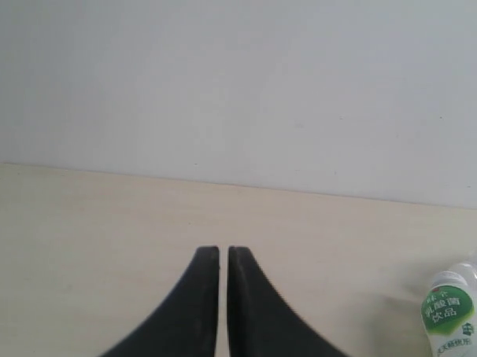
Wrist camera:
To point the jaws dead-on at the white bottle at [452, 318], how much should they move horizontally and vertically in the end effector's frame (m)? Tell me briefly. It's 0.210 meters right and 0.182 meters down.
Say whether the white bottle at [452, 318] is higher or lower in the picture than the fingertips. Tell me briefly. In the picture, the white bottle at [452, 318] appears lower than the fingertips.
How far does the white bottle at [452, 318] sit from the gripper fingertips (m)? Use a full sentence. The gap from the gripper tips to the white bottle at [452, 318] is around 0.337 meters.
